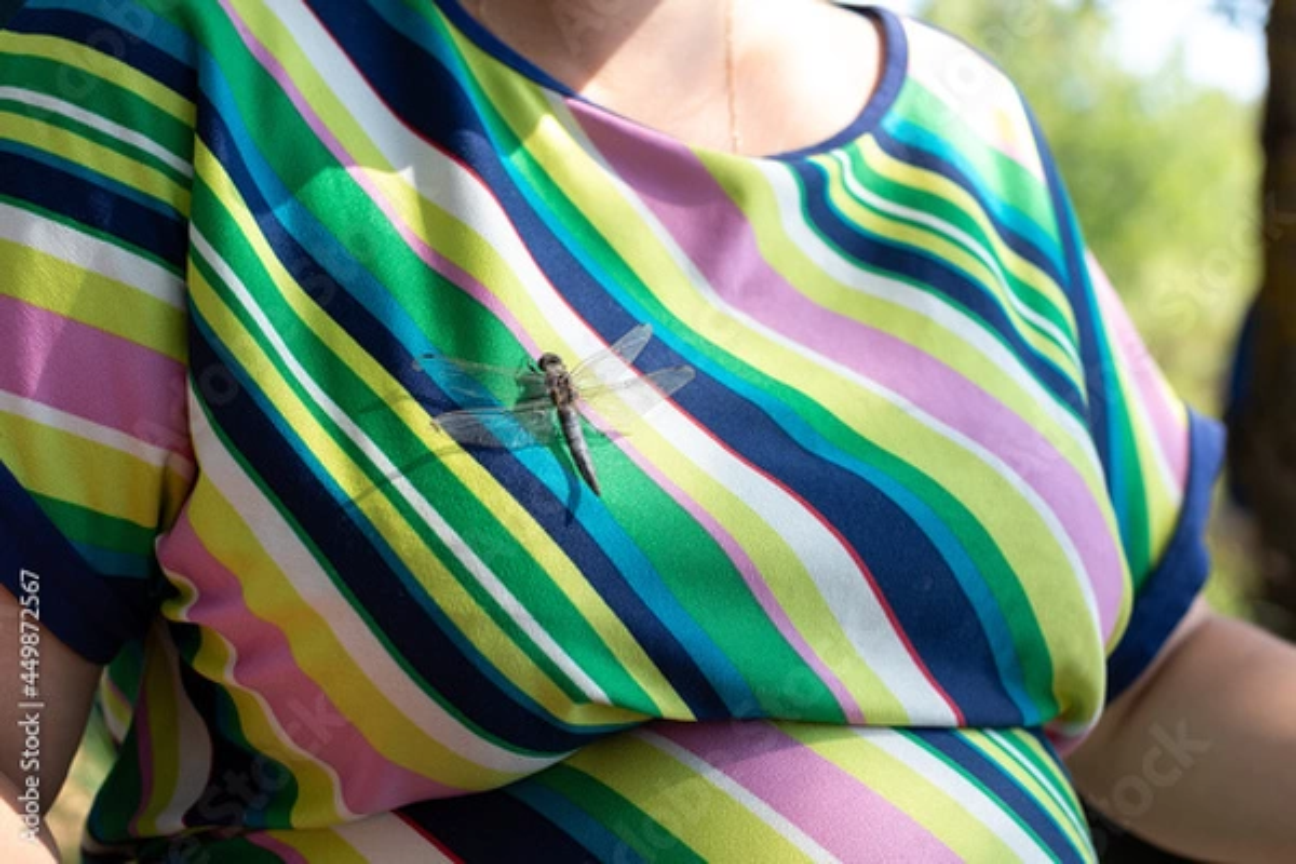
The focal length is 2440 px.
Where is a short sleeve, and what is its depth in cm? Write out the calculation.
Location: (1139, 461)
Endpoints: (1044, 154), (1156, 655)
Size in the image = √((1156 − 1044)² + (655 − 154)²) = 513 px
Actual size ≈ 20.0 cm
Depth = focal length × actual size ÷ size in the image = 2440 × 20.0 ÷ 513 = 95.1 cm
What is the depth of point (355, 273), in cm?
78.2
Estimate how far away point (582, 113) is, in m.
0.841
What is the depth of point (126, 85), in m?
0.765
